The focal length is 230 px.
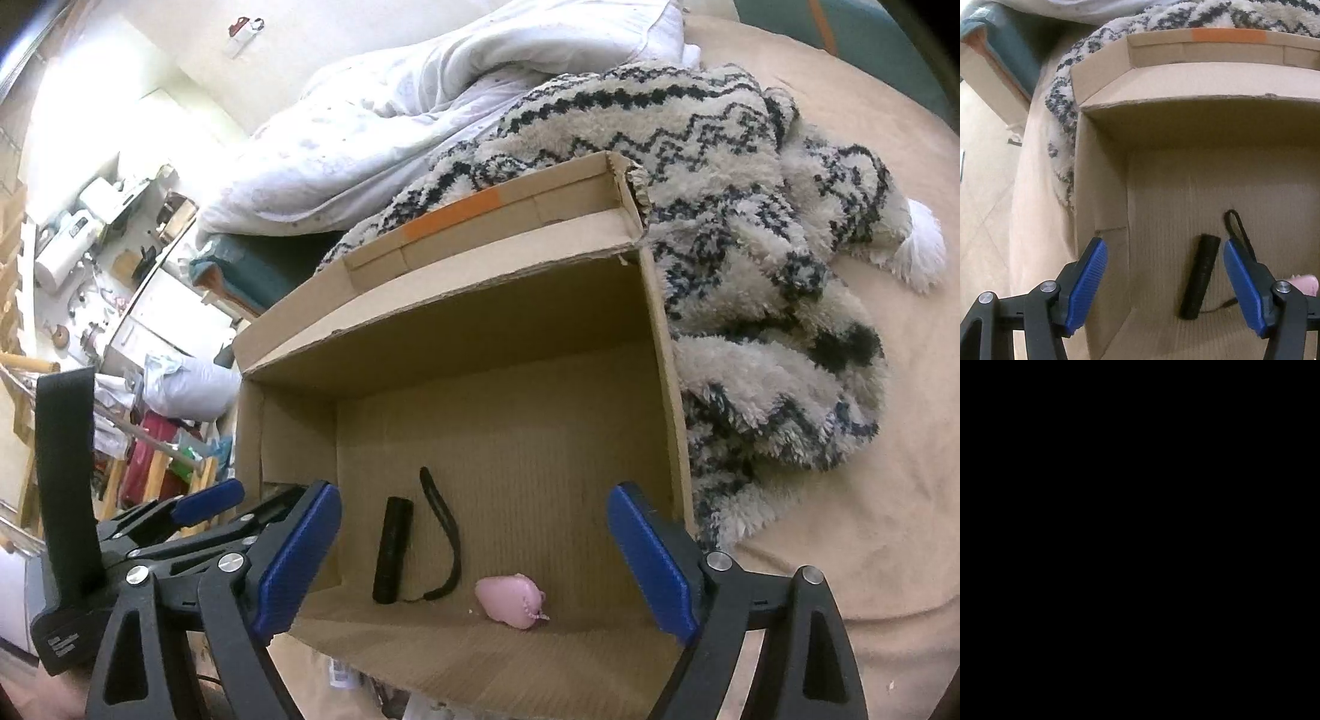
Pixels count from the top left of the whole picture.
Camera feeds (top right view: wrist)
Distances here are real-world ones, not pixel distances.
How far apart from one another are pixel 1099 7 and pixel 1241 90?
14.52 inches

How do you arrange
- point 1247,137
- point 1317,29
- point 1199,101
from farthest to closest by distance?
point 1317,29
point 1247,137
point 1199,101

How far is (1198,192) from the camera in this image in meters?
0.219

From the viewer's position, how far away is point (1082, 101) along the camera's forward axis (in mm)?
149

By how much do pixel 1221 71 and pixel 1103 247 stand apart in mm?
183

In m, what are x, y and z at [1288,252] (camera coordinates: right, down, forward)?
(0.148, 0.075, 0.188)

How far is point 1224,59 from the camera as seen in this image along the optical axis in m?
0.252

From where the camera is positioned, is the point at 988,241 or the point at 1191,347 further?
the point at 988,241

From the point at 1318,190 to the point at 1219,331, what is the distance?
0.174 m

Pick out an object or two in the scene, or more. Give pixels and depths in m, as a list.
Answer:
- black flashlight (1200,275): 0.192 m
- open cardboard box (1101,188): 0.172 m

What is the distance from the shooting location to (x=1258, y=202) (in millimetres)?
203

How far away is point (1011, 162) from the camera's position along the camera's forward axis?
982mm

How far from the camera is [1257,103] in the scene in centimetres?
12.3

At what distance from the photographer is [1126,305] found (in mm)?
202

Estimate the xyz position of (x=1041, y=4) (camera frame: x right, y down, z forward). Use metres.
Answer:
(-0.188, -0.309, 0.291)

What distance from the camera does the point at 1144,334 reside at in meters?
0.168

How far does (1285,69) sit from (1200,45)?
0.111m

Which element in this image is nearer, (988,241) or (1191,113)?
(1191,113)
